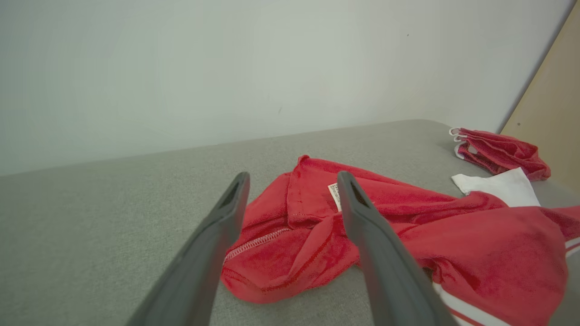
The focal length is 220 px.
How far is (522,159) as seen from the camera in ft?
1.089

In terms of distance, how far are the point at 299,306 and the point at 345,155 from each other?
0.820ft

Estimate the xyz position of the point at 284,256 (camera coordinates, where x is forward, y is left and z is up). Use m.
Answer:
(0.194, 0.002, -0.088)

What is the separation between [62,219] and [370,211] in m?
0.308

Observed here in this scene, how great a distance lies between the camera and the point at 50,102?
0.377m

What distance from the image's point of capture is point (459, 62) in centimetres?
72.1

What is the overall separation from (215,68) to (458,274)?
491 mm

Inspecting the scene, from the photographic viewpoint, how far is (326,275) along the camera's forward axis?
16.7 cm

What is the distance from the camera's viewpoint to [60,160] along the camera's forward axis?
426mm

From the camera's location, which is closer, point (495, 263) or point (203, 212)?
point (495, 263)

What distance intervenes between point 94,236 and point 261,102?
406mm

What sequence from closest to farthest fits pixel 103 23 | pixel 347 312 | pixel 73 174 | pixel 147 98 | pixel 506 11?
1. pixel 347 312
2. pixel 73 174
3. pixel 103 23
4. pixel 147 98
5. pixel 506 11

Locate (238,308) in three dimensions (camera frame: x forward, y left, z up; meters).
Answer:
(0.168, 0.038, -0.117)

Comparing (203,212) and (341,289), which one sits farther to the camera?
(203,212)

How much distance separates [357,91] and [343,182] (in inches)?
23.24

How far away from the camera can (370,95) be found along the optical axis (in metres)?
0.650

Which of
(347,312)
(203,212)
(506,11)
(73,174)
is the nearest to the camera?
(347,312)

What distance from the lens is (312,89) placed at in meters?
0.568

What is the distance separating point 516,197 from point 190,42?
24.06 inches

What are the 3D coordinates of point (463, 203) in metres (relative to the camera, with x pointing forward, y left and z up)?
(0.252, -0.207, -0.055)

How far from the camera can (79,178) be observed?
11.29 inches

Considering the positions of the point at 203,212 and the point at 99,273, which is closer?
the point at 99,273

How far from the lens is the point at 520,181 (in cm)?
32.7
